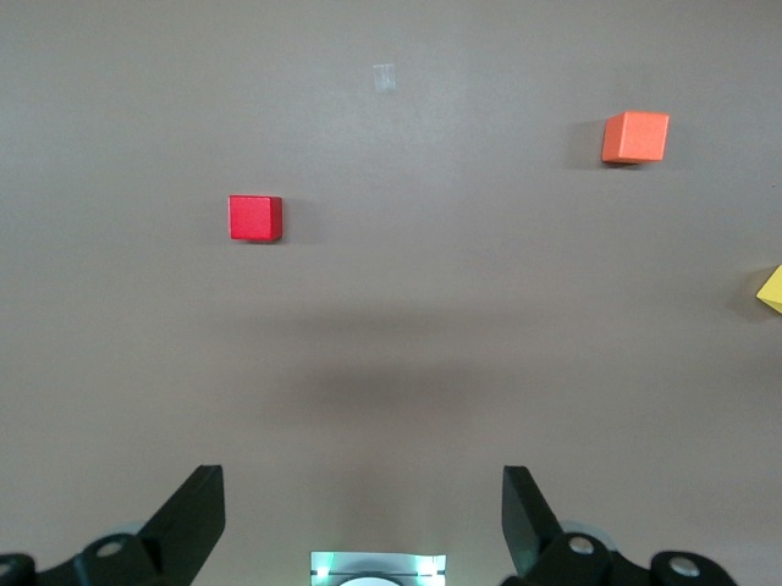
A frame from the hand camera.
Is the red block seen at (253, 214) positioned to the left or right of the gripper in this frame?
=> Left.
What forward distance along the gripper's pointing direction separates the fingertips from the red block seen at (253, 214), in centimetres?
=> Roughly 38.0 centimetres.
